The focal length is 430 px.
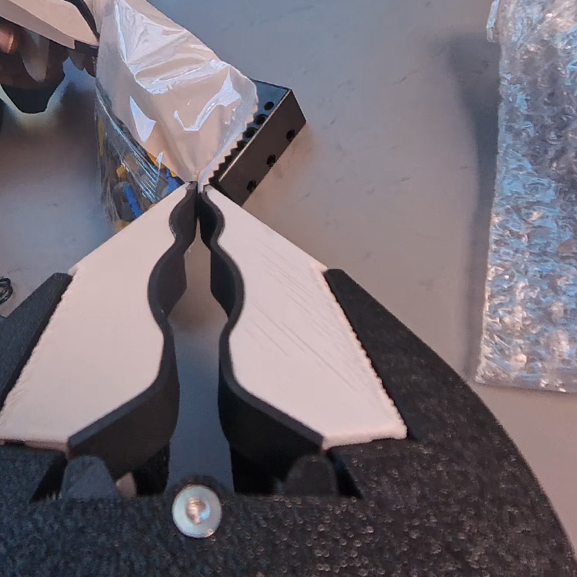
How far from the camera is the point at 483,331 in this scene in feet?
0.510

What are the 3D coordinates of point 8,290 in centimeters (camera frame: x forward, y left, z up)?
(24.0, 17.1, -0.1)

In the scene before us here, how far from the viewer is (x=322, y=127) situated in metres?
0.210

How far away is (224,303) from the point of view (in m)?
0.109

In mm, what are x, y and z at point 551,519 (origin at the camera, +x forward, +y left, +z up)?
(67, -32, -28)

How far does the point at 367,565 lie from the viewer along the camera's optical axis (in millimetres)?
54

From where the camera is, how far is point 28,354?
0.232 feet

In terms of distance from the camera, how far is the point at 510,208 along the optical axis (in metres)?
0.161

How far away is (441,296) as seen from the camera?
0.166 meters

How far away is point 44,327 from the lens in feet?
0.249

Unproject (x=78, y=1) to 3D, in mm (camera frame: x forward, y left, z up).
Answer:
(195, 110, 152)

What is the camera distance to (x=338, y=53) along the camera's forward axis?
224 mm

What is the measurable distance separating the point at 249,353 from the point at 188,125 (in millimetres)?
95
